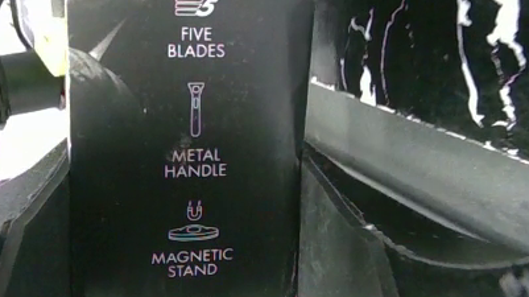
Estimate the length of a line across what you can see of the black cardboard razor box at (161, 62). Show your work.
Actual span ~ 4.9 cm
Edges: (71, 62), (306, 62)
Span in pixels = 306 - 71 = 235 px
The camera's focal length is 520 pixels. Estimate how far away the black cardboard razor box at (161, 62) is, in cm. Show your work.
Distance from the camera = focal length * actual span / span in pixels = 520 * 4.9 / 235 = 10.8 cm
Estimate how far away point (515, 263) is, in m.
0.041
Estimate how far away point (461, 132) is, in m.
0.158
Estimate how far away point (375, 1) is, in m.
0.178
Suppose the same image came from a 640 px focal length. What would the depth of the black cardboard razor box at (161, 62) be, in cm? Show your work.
Distance from the camera = focal length * actual span / span in pixels = 640 * 4.9 / 235 = 13.3 cm
